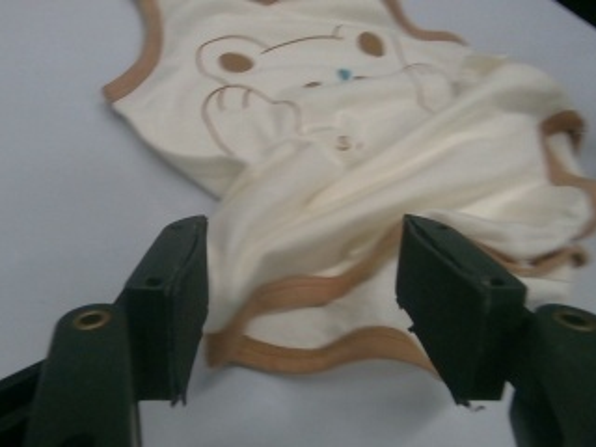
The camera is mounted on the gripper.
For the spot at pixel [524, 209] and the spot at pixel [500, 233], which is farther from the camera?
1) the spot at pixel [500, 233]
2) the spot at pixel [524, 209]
2
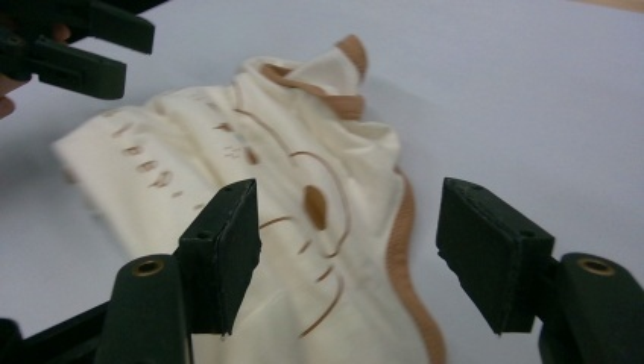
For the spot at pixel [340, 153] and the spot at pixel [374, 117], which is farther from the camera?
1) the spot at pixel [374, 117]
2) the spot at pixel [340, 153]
1
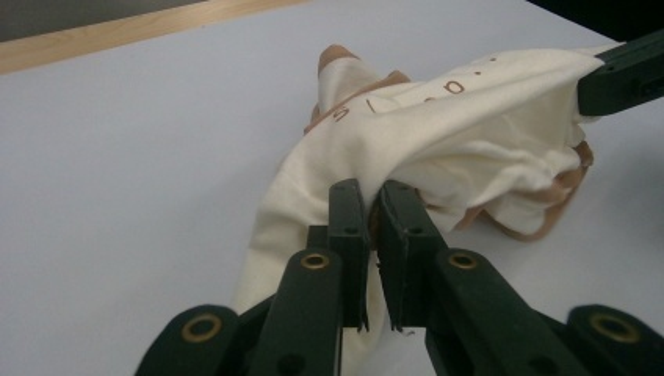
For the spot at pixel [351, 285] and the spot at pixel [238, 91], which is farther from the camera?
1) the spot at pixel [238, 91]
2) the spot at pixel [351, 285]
1
